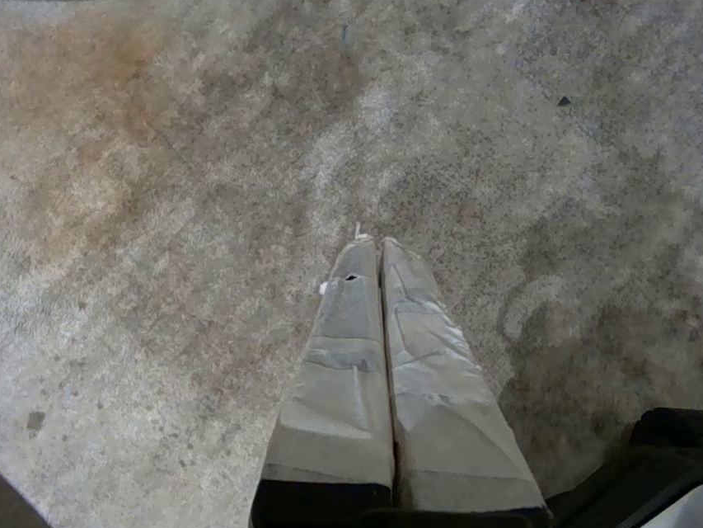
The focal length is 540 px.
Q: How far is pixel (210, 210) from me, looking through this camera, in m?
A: roughly 0.580 metres
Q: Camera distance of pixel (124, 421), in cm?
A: roughly 56.4 centimetres
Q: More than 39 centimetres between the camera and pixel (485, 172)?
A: yes
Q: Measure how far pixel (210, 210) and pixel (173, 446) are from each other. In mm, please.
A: roughly 260 millimetres
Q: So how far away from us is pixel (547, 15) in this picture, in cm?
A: roughly 60.1 centimetres
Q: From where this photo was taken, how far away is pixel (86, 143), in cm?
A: roughly 58.1 centimetres
